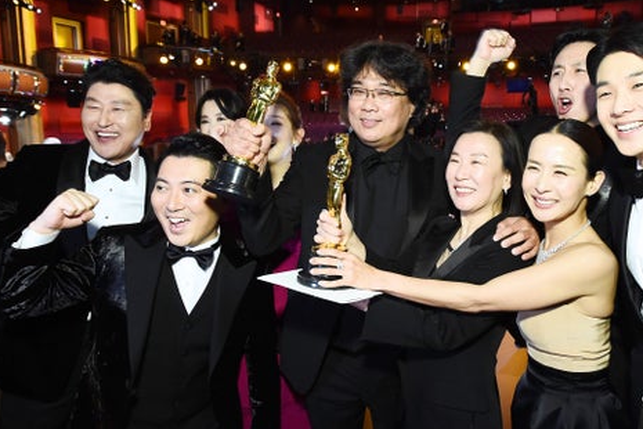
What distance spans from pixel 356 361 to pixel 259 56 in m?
18.8

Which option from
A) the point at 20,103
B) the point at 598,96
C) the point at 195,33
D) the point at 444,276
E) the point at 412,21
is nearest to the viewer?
the point at 598,96

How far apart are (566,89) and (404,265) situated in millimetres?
1211

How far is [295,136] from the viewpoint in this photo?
2.86 meters

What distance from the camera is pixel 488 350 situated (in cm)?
175

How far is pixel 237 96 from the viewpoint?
2.85 meters

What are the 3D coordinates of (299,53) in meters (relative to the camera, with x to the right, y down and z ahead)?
(-0.88, -6.88, 21.82)

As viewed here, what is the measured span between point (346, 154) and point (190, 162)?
0.55 meters

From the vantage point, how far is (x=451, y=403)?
172 cm

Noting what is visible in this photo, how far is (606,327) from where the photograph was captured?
1.59 m

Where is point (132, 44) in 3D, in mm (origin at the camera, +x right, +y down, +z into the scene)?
(-5807, -5294, 16646)

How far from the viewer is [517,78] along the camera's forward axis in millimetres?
20543

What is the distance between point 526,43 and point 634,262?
70.6ft

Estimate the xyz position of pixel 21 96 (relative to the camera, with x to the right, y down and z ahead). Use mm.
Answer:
(-6564, -2642, 12227)

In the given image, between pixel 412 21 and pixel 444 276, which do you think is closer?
pixel 444 276

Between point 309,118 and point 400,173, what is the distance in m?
21.4

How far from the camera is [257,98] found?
1.74 m

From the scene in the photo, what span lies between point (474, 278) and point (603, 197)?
26.9 inches

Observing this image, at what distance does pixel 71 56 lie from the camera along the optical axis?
14.0m

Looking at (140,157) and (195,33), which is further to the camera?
(195,33)

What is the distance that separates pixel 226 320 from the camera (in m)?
1.87

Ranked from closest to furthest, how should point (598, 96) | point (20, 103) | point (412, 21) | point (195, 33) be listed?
point (598, 96) < point (20, 103) < point (195, 33) < point (412, 21)

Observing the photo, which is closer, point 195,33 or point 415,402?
point 415,402
